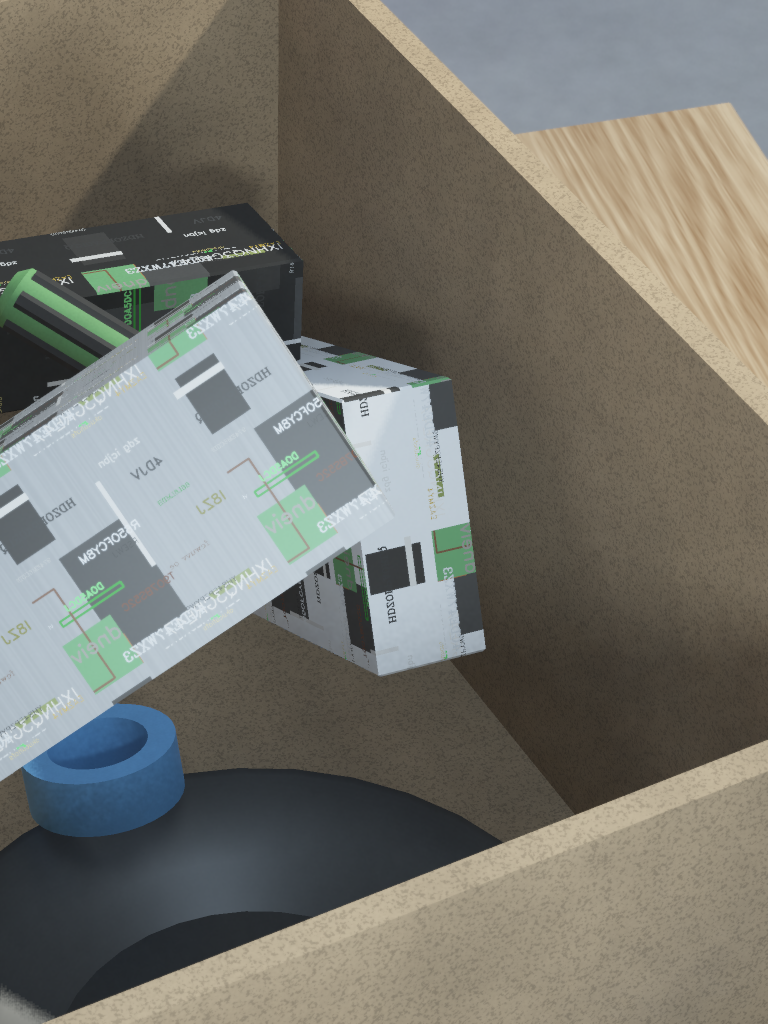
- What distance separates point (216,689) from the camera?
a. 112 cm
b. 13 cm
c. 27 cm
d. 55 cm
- a.
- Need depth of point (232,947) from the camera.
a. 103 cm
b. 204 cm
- a.
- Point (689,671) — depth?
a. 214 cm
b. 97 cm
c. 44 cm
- b.
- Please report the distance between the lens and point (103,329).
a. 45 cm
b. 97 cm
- b.
